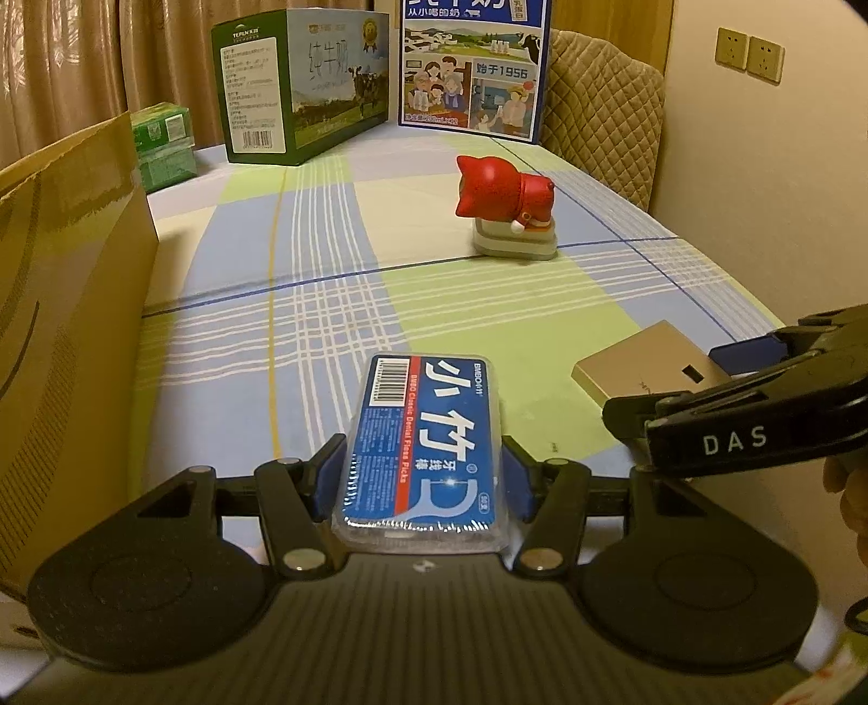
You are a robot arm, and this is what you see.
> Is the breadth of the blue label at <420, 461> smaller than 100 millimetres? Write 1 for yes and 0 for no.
1
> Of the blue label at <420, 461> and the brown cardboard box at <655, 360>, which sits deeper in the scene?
The brown cardboard box is further.
